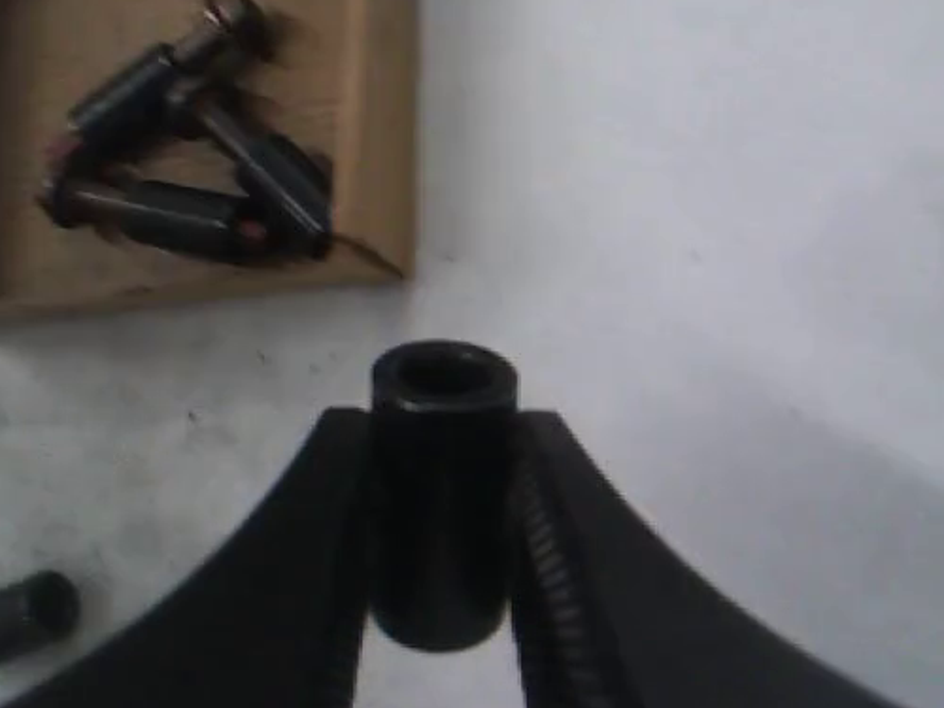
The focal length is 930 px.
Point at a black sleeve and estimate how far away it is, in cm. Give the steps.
Pixel: (442, 499)
Edges: (444, 340), (444, 652)
Size in the image = 652 − 340 = 312 px
Actual size ≈ 3.6 cm
Distance from the camera = focal length × actual size ÷ size in the image = 930 × 3.6 ÷ 312 = 10.7 cm
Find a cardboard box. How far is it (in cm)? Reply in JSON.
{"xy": [391, 36], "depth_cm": 23.4}
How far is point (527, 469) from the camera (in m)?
0.101
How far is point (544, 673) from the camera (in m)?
0.095
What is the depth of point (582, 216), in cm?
22.2
